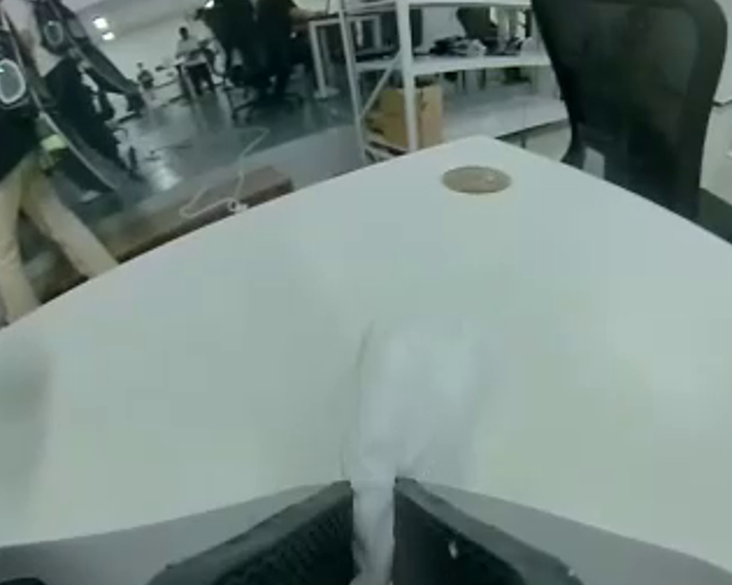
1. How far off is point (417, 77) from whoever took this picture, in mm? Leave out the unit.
1789
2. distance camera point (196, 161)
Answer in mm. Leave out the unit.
2407
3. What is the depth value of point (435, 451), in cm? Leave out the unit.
12.1
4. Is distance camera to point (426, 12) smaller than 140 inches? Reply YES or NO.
YES.
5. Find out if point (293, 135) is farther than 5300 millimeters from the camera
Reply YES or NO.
NO.
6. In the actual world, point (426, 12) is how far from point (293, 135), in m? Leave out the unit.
1.415
